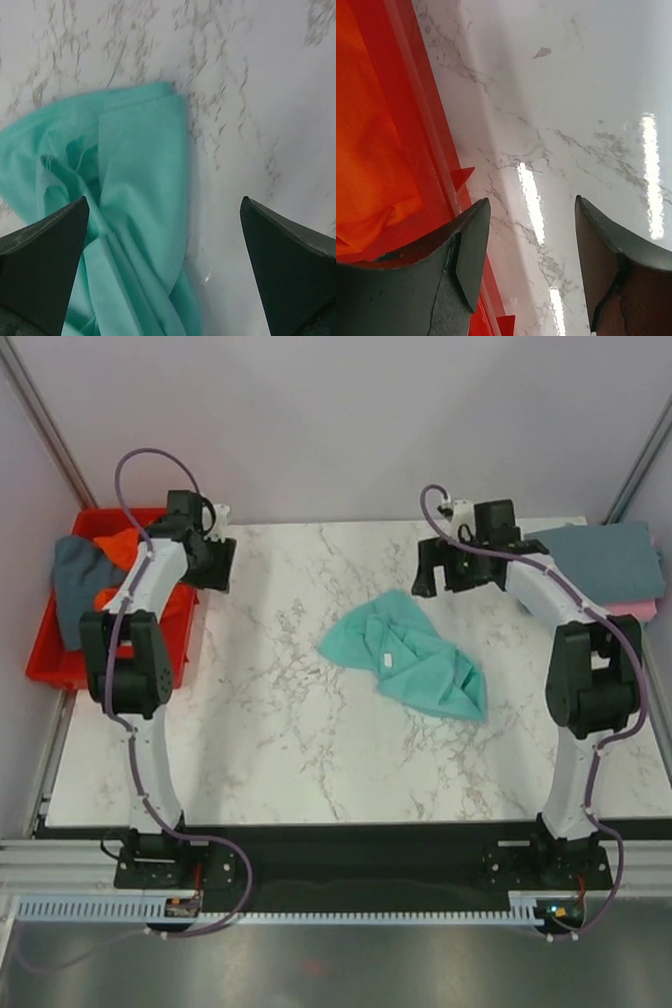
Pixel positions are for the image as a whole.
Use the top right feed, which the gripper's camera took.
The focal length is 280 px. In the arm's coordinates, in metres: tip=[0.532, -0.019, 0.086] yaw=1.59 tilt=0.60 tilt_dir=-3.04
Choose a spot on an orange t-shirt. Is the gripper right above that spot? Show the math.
Orange t-shirt: pixel (354, 132)
Going straight down, the gripper lands at: (537, 170)
Offset right in the image ≈ -0.105 m
Offset up in the image ≈ 0.036 m
Image right, in the arm's axes = (cos(yaw), sin(yaw)) = (cos(1.59), sin(1.59)) = (-0.019, 1.000)
Image up, in the arm's axes = (-sin(yaw), cos(yaw)) = (-1.000, -0.019)
Move = offset right × image right + offset up × image up = -0.105 × (-0.019, 1.000) + 0.036 × (-1.000, -0.019) = (-0.034, -0.106) m
New position = tip + move = (0.532, -0.019) + (-0.034, -0.106) = (0.498, -0.125) m
Distance to move = √((-0.034)² + (-0.106)²) = 0.111 m
Lined up (within 0.02 m)? 0.111 ≥ 0.02, so no
